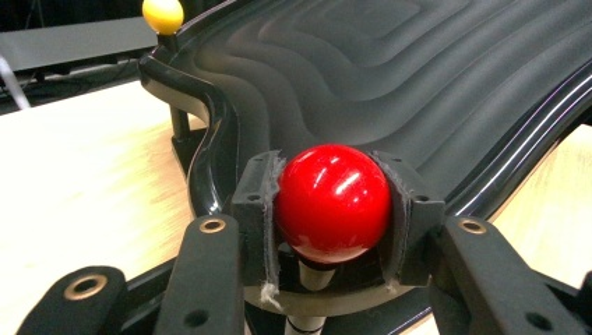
> What's the spatial distance between the point at (254, 184) and the point at (467, 34) in m?
about 0.182 m
> What's the spatial distance between the point at (395, 24) and the point at (134, 225) in m?
about 0.250 m
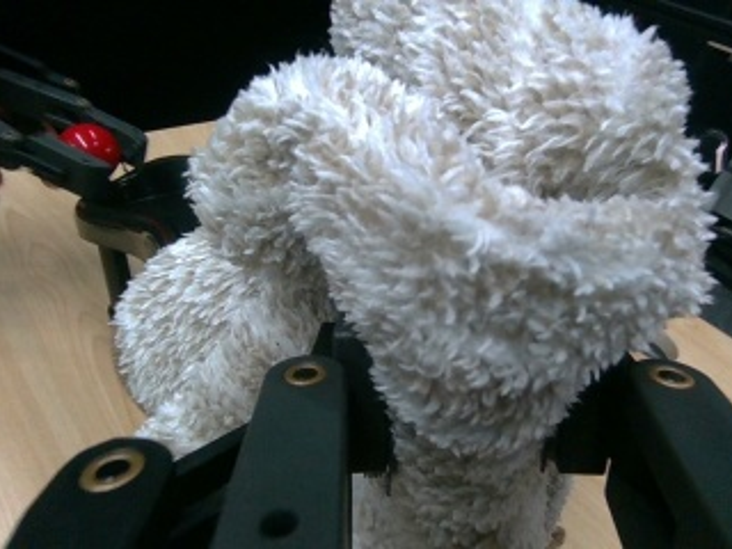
> What's the spatial distance between the point at (5, 341) and the point at (454, 312) in m?
about 0.393 m
> What's the spatial distance between the point at (14, 305) and the point at (364, 440) in m?
about 0.398 m
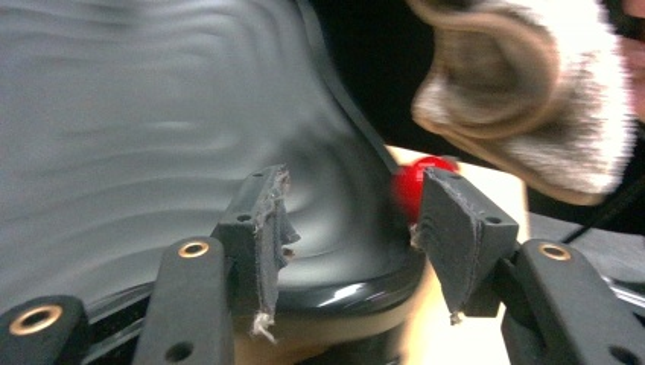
> What's the spatial distance between the point at (490, 231) and the point at (481, 300) in m?
about 0.018 m
> What's the spatial distance between the point at (469, 300) and the point at (256, 187) in m?
about 0.061 m
